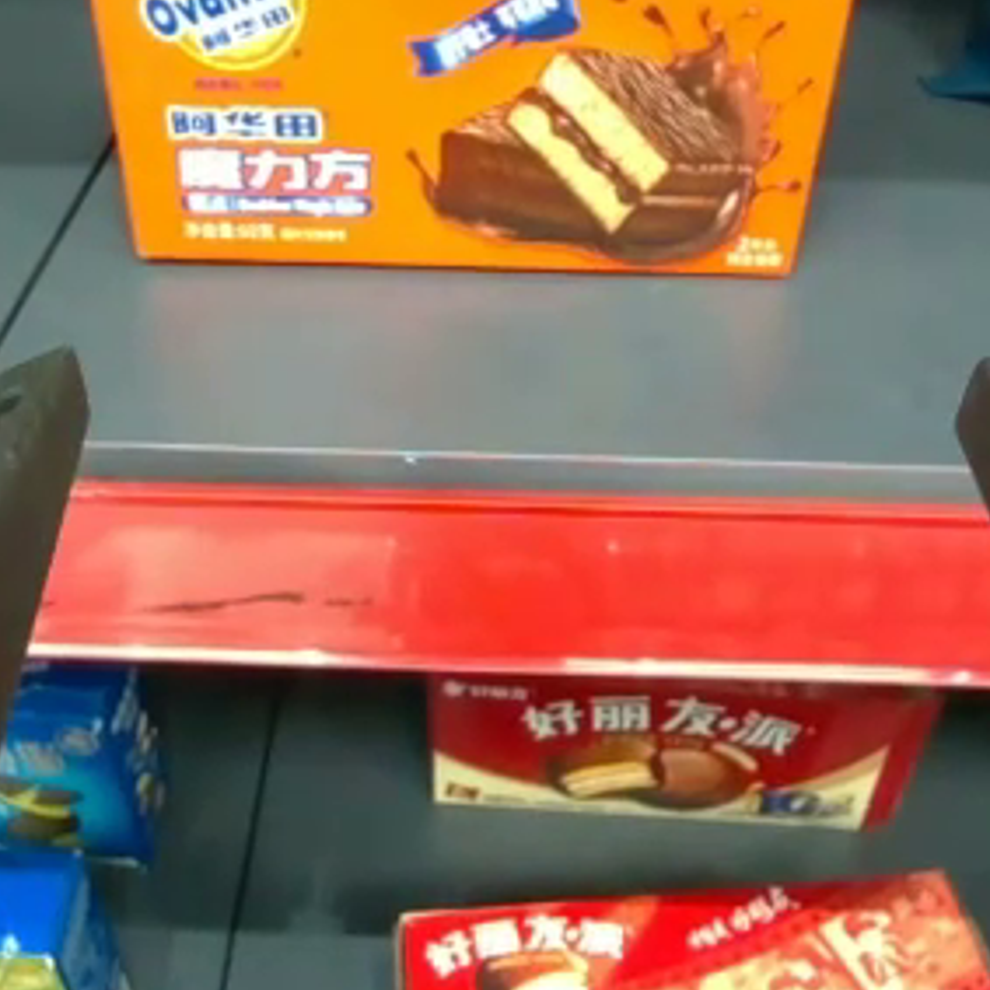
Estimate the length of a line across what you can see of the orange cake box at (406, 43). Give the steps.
Real span ≈ 18.5 cm
Edges: (98, 35), (840, 55)
Apparent span = √((840 − 98)² + (55 − 35)²) = 742 px
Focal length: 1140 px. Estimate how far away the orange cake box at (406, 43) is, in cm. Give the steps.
Depth = focal length × real span / apparent span = 1140 × 18.5 / 742 = 28.4 cm
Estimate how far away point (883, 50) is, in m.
0.45
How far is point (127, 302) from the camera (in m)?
0.30
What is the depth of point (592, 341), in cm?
28.8
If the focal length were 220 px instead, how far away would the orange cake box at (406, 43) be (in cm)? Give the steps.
Depth = focal length × real span / apparent span = 220 × 18.5 / 742 = 5.5 cm
